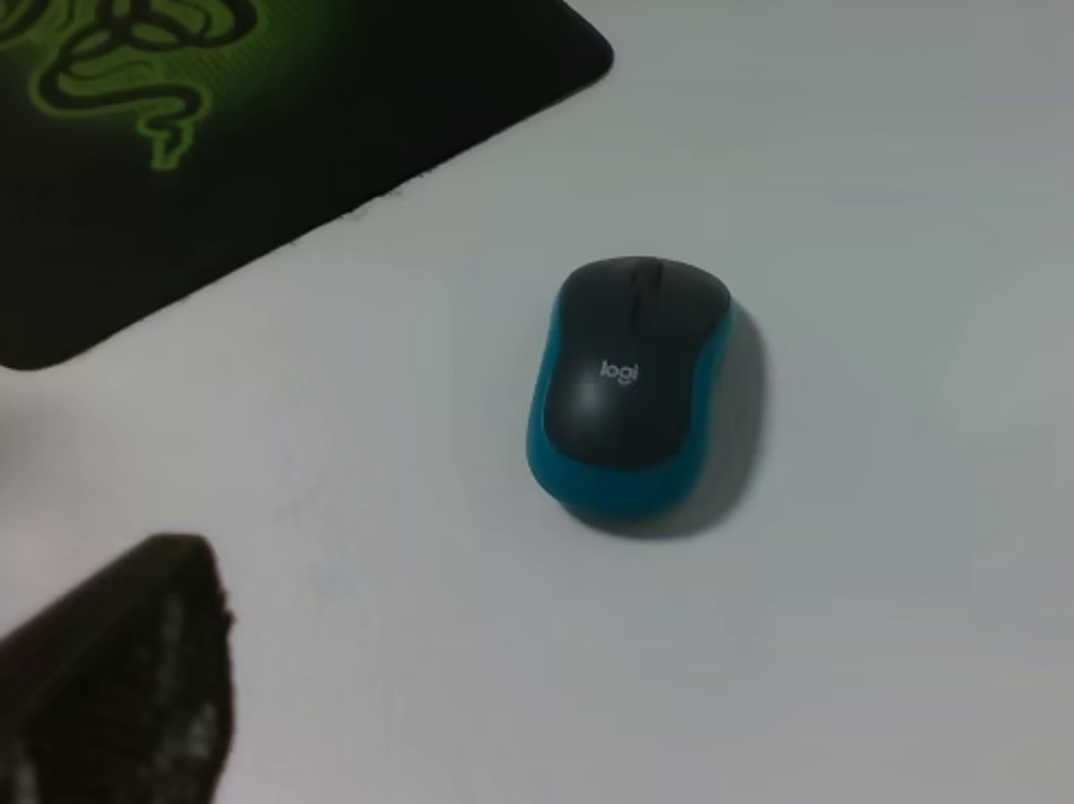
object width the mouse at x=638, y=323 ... 5 centimeters
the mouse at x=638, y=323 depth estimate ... 40 centimeters
